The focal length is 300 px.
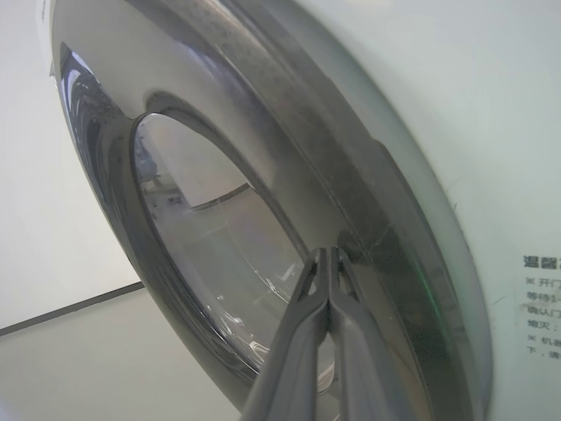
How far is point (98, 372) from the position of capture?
954 millimetres

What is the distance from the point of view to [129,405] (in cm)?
77.5

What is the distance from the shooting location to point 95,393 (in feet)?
2.857

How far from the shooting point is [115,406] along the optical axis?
79.3 centimetres

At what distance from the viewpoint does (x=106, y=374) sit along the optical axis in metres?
0.939

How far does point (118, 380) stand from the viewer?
2.932 feet
